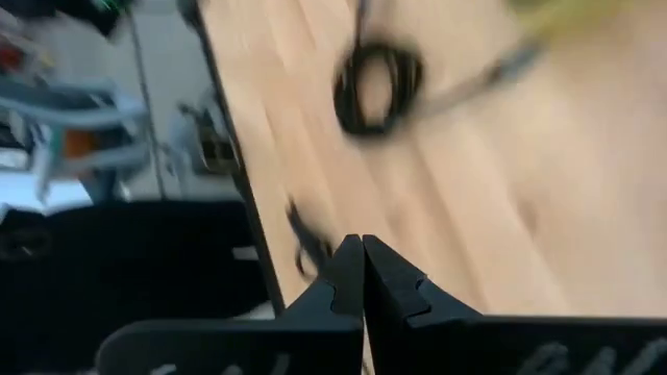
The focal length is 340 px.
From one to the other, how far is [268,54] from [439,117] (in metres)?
0.217

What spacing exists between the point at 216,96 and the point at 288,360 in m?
0.455

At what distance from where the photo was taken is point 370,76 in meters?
0.290

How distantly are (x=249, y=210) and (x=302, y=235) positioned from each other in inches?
3.75

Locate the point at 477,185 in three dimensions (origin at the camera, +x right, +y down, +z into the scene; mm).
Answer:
(103, -3, 237)

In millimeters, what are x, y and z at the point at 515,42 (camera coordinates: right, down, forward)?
(122, -98, 221)

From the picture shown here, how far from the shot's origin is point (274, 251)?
0.369 meters

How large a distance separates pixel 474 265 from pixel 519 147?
0.086 metres

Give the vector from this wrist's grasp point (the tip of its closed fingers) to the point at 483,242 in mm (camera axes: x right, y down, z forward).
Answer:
(95, 17, 125)

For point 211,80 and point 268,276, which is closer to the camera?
point 268,276

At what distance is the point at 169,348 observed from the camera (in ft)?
0.116

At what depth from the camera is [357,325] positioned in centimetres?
3.7

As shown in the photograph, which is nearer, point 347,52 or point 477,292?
point 477,292

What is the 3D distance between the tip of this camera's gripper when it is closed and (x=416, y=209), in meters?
0.166

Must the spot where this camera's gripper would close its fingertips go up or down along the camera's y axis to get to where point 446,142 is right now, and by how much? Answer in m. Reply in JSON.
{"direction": "up", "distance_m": 0.054}

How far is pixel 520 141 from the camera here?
22.0cm

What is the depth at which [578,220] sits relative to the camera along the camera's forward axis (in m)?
0.200

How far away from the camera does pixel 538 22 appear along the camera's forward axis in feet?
0.697

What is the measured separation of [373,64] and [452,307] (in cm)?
26.1

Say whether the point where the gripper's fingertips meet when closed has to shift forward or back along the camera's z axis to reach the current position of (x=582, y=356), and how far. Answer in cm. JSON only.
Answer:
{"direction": "back", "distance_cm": 7.3}

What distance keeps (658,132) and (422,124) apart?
0.134m

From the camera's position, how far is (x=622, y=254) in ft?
0.617

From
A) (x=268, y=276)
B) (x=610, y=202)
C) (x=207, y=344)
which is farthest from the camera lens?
(x=268, y=276)

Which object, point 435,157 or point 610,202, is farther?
point 435,157

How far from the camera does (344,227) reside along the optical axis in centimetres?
30.9

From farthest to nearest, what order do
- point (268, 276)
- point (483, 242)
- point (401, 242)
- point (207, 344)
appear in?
1. point (268, 276)
2. point (401, 242)
3. point (483, 242)
4. point (207, 344)

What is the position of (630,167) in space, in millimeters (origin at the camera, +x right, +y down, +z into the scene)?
(166, -13, 186)
